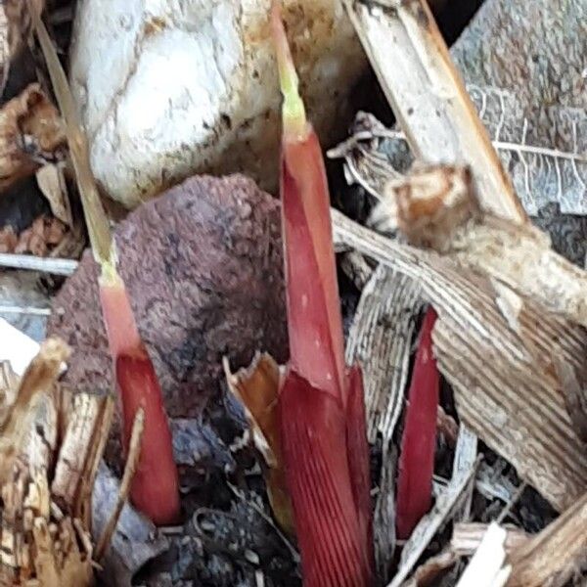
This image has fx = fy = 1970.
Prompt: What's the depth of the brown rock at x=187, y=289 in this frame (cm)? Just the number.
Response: 27.1

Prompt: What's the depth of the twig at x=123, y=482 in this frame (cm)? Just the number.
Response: 24.0

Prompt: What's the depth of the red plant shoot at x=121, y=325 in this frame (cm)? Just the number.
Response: 23.8

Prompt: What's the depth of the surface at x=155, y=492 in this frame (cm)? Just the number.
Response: 24.9

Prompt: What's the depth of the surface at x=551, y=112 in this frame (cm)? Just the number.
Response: 28.9

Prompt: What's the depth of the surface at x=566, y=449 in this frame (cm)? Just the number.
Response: 24.4

